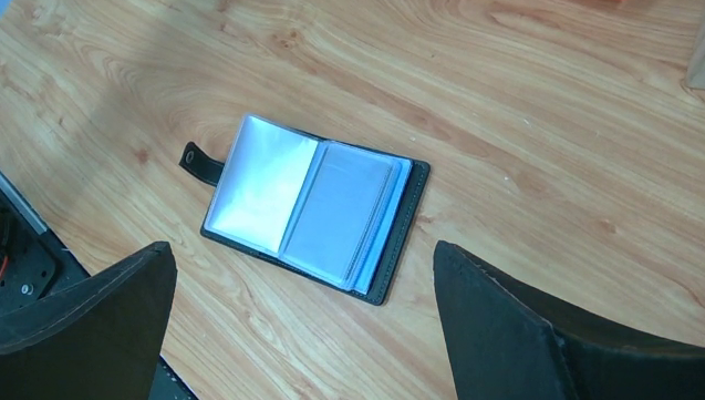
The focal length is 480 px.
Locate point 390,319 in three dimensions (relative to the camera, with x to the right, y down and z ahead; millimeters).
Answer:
(24, 79, 320)

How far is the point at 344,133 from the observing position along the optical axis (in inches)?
14.34

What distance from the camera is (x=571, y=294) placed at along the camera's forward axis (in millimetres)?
292

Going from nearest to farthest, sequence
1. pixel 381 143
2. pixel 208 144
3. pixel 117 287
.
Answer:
1. pixel 117 287
2. pixel 381 143
3. pixel 208 144

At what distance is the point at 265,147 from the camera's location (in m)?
0.358

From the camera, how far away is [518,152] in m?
0.321

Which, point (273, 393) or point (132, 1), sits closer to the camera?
point (273, 393)

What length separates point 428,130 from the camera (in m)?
0.344

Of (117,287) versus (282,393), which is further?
(282,393)

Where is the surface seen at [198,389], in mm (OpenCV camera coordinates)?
(-117, 144, 350)

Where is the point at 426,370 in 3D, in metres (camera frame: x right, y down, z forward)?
(0.046, 0.108, 0.306)

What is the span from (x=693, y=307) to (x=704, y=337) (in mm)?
15

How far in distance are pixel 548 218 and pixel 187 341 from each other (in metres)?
0.275

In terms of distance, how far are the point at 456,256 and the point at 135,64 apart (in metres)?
0.436

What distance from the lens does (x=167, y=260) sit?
0.137 m

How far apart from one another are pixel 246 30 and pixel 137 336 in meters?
0.363

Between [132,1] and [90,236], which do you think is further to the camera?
[132,1]

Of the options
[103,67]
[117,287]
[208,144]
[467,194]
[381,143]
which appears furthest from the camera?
[103,67]

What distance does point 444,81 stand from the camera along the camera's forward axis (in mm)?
349

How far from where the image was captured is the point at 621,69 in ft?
1.032

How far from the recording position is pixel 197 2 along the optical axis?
44.8 centimetres

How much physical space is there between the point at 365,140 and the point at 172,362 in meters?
0.230

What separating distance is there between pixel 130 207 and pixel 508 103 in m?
0.326
